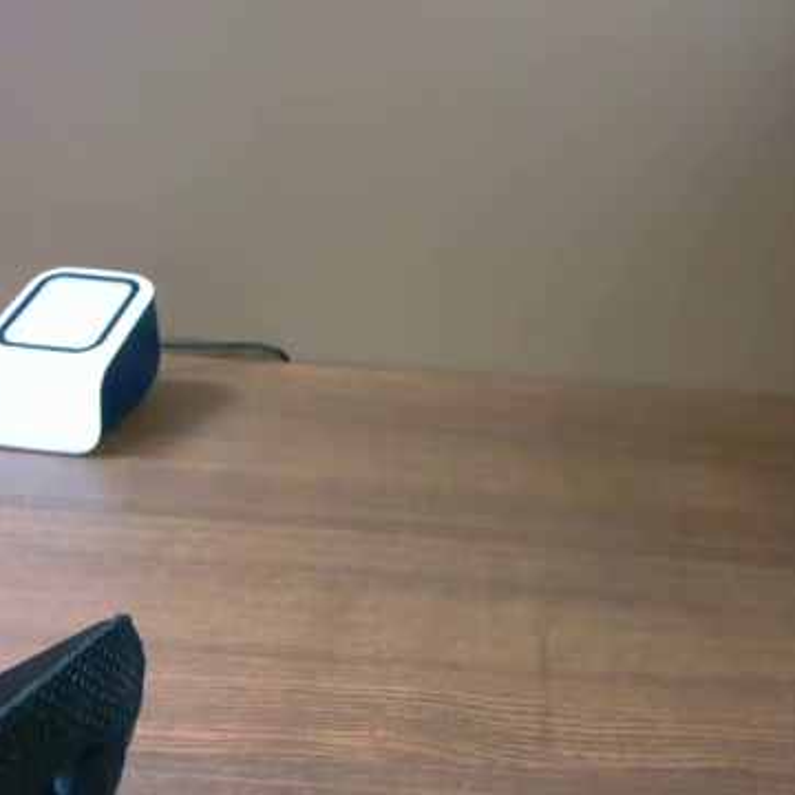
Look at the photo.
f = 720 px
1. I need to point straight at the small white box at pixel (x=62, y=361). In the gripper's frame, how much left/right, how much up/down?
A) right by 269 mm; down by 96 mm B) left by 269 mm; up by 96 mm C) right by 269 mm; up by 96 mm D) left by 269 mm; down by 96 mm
D
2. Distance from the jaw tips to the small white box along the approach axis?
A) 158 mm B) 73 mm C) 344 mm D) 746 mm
C
